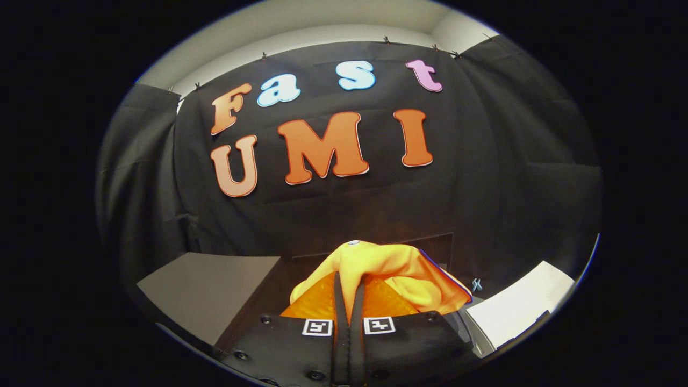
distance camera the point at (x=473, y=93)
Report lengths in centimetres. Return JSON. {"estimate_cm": 70}
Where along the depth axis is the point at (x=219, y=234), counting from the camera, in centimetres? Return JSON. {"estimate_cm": 81}
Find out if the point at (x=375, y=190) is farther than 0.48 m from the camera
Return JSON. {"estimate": true}
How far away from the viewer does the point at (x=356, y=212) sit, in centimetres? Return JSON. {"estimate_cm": 78}
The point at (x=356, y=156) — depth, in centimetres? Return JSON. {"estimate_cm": 76}
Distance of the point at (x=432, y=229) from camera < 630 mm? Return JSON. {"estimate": false}
